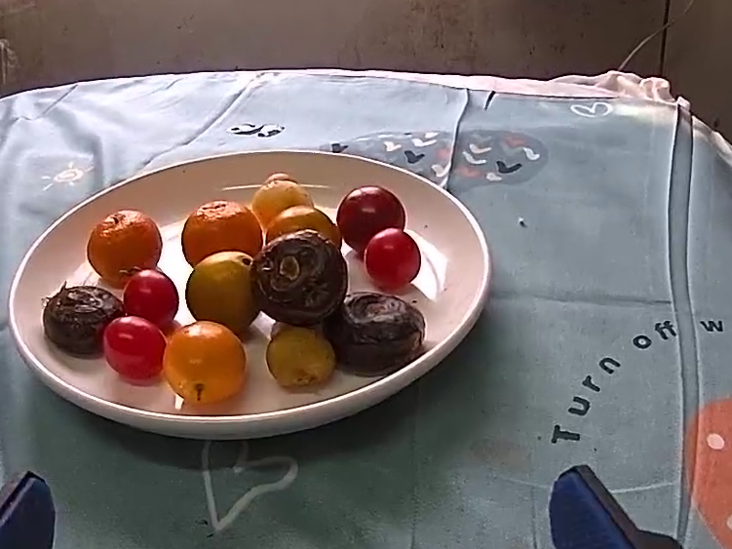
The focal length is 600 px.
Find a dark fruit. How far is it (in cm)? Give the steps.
Position in the image: (300, 272)
Edge pixels: (252, 278), (347, 278)
Size in the image = 347 - 252 = 95 px
Physical size ≈ 4.2 cm
Distance from the camera = focal length · physical size / size in the image = 600 · 4.2 / 95 = 26.5 cm
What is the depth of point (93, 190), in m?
0.43
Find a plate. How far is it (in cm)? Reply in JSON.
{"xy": [457, 268], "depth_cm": 31.2}
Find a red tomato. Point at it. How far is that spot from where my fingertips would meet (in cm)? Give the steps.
Where the fingertips would meet: at (311, 469), depth ≈ 12.9 cm
Red tomato: at (392, 259), depth ≈ 30.7 cm
Ahead = object depth - fingertip depth = 30.7 - 12.9 = 17.8 cm
Right of the fingertips ≈ 4.3 cm
Down from the fingertips ≈ -5.9 cm
Total distance = √(ahead² + right² + down²) = √(17.8² + 4.3² + (-5.9)²) = 19.2 cm
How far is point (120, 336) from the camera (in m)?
0.27
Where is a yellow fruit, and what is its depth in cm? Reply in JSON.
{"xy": [218, 290], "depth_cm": 27.7}
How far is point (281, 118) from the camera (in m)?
0.56
